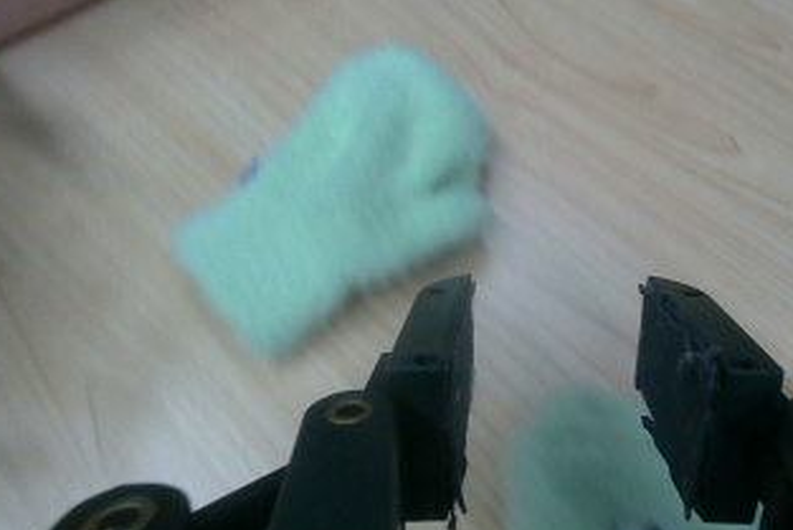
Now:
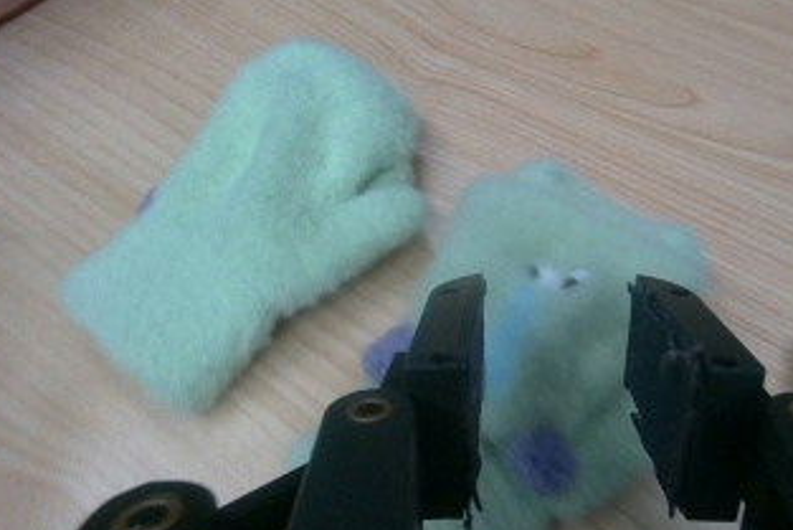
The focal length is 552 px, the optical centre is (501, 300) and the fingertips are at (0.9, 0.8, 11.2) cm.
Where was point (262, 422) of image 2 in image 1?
[327, 377]
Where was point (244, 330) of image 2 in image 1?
[325, 299]
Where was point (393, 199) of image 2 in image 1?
[462, 201]
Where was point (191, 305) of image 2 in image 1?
[283, 269]
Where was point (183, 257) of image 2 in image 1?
[280, 227]
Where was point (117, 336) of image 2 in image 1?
[218, 284]
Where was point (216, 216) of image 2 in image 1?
[311, 196]
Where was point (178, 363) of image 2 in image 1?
[267, 316]
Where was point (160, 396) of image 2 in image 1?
[251, 341]
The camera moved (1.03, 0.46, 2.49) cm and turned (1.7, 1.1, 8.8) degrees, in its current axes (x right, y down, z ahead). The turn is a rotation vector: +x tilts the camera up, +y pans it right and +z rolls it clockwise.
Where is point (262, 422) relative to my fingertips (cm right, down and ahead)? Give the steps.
Same point in image 1: (327, 377)
Lens distortion: small
Without the rotation = (327, 377) rotated by (-1.7, -1.1, -8.8) degrees = (330, 421)
Shift in x = 330 - 262 = 68 px
Pixels from centre = 330 - 501 = -171 px
Depth = (focal length * move right - pixels from centre * move ahead) / shift = (552 * 1.03 - (-171) * 2.49) / 68 = (568.56 - (-425.79)) / 68 = 994.35 / 68 = 14.6 cm
Right of the camera = (x - centre x) * depth / focal length = (262 - 501) * 14.6 / 552 = -6.3 cm
Down from the camera = (y - centre y) * depth / focal length = (422 - 300) * 14.6 / 552 = 3.2 cm
Offset = (right, down, depth) - fingertips = (-6.3, 3.2, 14.6) - (0.9, 0.8, 11.2) = (-7.2, 2.4, 3.4) cm
Would closing now pinch that exact spot? no
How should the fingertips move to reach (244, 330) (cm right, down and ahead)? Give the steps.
Same point in image 1: (325, 299)
Lens distortion: small
Without the rotation = (325, 299) rotated by (-1.7, -1.1, -8.8) degrees = (316, 343)
Shift in x = 316 - 244 = 72 px
Pixels from centre = 316 - 501 = -185 px
Depth = (focal length * move right - pixels from centre * move ahead) / shift = (552 * 1.03 - (-185) * 2.49) / 72 = (568.56 - (-460.65)) / 72 = 1029.21 / 72 = 14.3 cm
Right of the camera = (x - centre x) * depth / focal length = (244 - 501) * 14.3 / 552 = -6.7 cm
Down from the camera = (y - centre y) * depth / focal length = (330 - 300) * 14.3 / 552 = 0.8 cm
Offset = (right, down, depth) - fingertips = (-6.7, 0.8, 14.3) - (0.9, 0.8, 11.2) = (-7.6, 0.0, 3.1) cm
Would closing now pinch that exact spot? no
